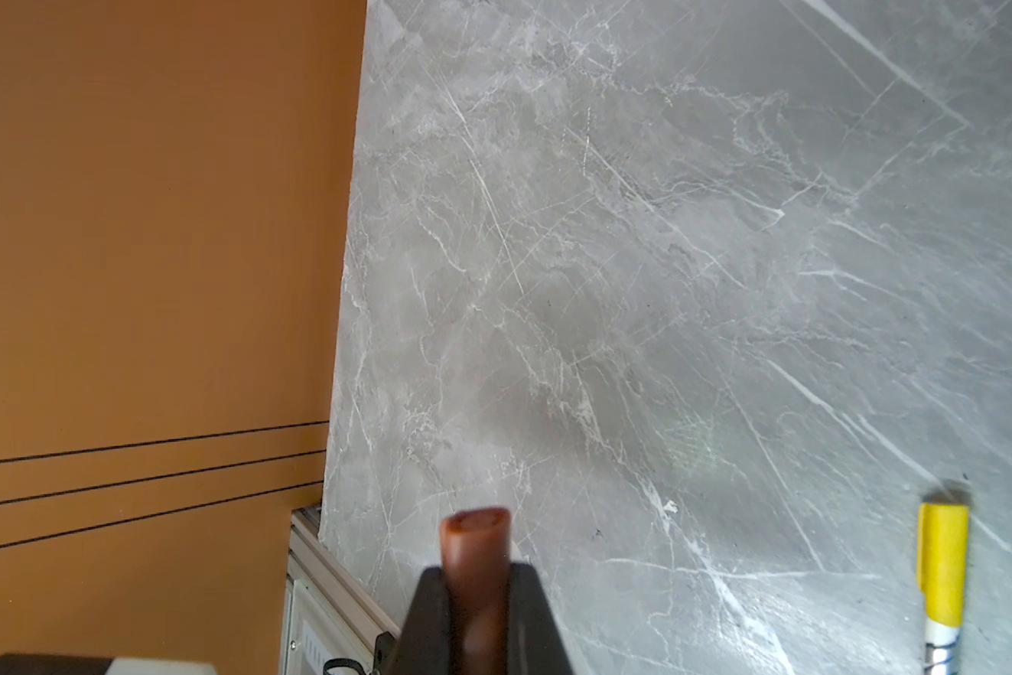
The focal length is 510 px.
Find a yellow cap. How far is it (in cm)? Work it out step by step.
Position in the image: (944, 517)
Edge pixels: (940, 623), (944, 505)
Span in the image = √((944 − 940)² + (623 − 505)²) = 118 px
Physical span ≈ 4.1 cm
Distance = focal length × physical span ÷ span in the image = 510 × 4.1 ÷ 118 = 17.7 cm
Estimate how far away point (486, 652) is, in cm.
8.5
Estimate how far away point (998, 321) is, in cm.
19.0
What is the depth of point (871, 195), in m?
0.219
